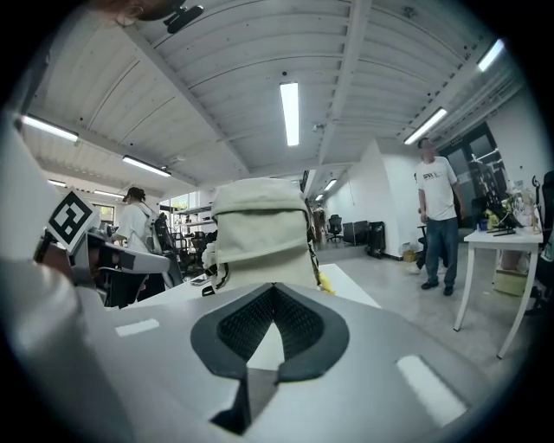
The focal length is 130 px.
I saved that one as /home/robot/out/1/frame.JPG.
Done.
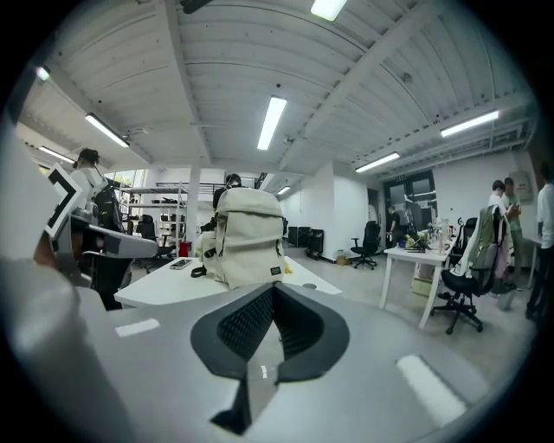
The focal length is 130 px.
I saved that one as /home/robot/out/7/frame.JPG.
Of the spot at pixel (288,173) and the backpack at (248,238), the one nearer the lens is the backpack at (248,238).
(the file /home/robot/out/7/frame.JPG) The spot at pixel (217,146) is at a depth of 270cm.
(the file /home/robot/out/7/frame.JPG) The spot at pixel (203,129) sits 207cm from the camera.
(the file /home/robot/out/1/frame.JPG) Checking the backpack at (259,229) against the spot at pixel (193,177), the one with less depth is the backpack at (259,229).
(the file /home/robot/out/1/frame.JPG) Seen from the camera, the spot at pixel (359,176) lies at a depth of 323cm.
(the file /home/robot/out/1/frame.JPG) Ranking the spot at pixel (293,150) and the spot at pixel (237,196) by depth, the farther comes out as the spot at pixel (293,150).
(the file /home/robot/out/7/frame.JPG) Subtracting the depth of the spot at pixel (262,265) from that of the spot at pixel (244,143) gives 216cm.
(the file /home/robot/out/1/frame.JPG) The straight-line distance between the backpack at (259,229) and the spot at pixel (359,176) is 400cm.
